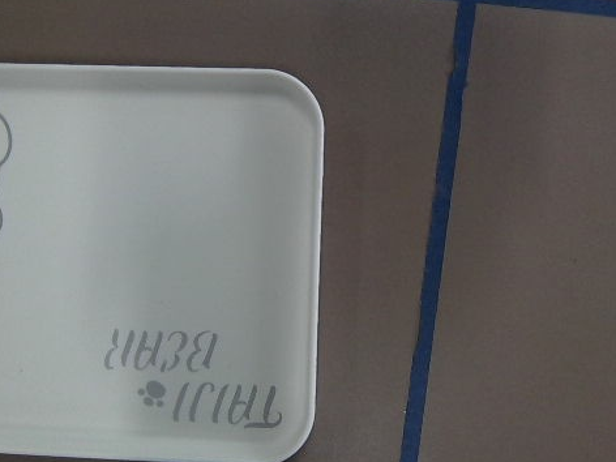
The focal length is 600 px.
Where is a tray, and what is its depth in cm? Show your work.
Location: (114, 219)
Edge pixels: (108, 457), (117, 66)
Size in pixels = √((117 - 108)² + (457 - 66)²) = 391 px
Real size ≈ 22.4 cm
Depth = focal length · real size / size in pixels = 600 · 22.4 / 391 = 34.4 cm
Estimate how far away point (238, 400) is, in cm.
34.9
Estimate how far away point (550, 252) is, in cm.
34.2
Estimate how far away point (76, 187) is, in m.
0.349
